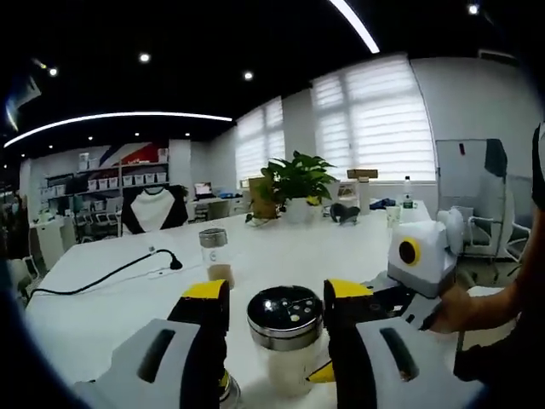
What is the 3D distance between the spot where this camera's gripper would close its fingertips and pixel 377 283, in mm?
128

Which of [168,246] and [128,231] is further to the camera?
[128,231]

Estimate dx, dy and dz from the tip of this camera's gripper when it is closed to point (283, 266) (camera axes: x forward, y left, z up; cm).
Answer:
(31.0, -1.7, -10.9)

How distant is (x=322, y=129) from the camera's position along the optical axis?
8.255 feet

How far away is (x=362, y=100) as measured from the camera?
198.3cm

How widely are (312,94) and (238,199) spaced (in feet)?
7.451

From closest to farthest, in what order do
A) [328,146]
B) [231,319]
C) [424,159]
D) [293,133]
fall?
1. [231,319]
2. [424,159]
3. [328,146]
4. [293,133]

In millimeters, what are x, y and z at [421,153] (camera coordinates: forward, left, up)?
(1568, -1705, 583)

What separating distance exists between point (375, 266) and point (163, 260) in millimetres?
597

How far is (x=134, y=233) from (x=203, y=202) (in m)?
2.064

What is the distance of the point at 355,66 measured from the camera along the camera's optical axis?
1.903 m

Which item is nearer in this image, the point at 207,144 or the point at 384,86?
the point at 384,86

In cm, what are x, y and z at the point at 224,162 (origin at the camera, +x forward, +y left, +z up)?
(468.8, 147.7, 111.2)

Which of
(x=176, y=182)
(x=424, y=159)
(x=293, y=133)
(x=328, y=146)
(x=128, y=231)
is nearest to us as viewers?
(x=128, y=231)

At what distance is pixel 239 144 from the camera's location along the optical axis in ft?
13.498

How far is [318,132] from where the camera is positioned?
2.578 m

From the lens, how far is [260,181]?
42.42 inches

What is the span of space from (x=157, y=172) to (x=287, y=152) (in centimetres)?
355.5

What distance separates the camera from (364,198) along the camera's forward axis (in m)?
0.971

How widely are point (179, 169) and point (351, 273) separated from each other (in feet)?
17.027

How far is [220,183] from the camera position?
194.33 inches

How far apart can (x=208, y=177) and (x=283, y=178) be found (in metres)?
4.881

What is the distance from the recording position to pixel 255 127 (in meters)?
3.645

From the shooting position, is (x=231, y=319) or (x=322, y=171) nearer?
(x=231, y=319)

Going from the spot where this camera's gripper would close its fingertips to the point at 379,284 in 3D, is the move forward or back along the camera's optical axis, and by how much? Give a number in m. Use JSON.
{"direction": "forward", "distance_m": 0.038}

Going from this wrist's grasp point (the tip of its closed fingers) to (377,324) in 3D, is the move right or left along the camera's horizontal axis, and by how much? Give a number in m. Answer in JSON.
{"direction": "right", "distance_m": 0.041}

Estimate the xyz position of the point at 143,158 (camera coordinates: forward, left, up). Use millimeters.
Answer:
(3820, 3715, 1211)
